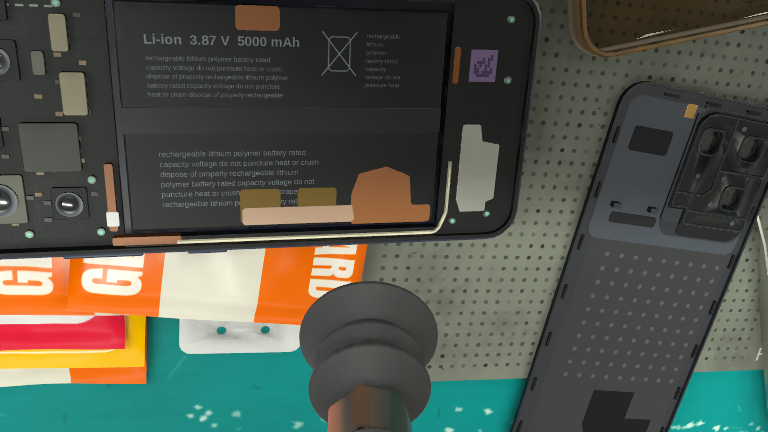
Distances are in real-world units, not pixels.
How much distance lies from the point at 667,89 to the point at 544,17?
0.054 metres

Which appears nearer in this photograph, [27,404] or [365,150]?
[365,150]

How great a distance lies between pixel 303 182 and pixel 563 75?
9.9cm

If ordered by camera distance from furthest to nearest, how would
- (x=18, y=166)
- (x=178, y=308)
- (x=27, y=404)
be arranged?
1. (x=27, y=404)
2. (x=178, y=308)
3. (x=18, y=166)

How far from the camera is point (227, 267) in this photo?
0.204 m

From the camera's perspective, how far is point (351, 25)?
0.180m

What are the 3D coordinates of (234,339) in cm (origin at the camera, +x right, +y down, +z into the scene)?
(-5.2, 4.3, 23.9)

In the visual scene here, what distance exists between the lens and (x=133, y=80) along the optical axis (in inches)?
6.81

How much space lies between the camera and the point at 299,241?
199 mm

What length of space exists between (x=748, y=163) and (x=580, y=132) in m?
0.071

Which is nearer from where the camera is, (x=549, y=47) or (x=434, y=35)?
(x=434, y=35)

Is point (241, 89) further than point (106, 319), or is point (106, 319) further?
point (106, 319)

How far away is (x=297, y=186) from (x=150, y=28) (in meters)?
0.056

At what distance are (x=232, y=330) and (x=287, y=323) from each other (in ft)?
0.096

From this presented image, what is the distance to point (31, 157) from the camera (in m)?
0.175

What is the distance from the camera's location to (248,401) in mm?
250

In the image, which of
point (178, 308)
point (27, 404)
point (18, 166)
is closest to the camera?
point (18, 166)

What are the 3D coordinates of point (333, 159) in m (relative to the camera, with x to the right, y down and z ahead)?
(-0.014, -0.016, 0.192)

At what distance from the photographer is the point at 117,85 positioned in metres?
0.176

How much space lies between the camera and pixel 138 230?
0.187m

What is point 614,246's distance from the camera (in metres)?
0.257

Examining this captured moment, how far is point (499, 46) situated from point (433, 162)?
0.038 metres

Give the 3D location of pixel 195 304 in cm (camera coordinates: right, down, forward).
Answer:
(-5.7, 2.7, 20.8)
